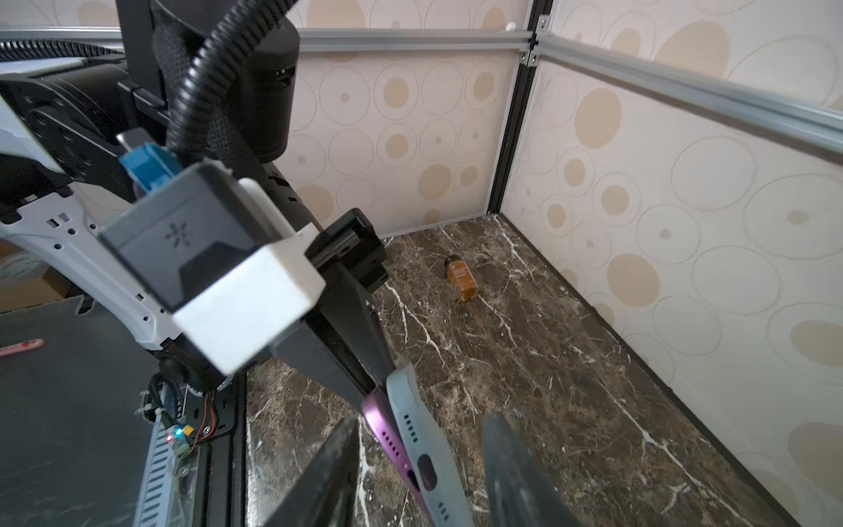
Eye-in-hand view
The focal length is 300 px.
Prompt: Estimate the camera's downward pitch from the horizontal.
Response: 44°.

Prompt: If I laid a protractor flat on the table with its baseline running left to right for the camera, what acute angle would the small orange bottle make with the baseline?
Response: 69°.

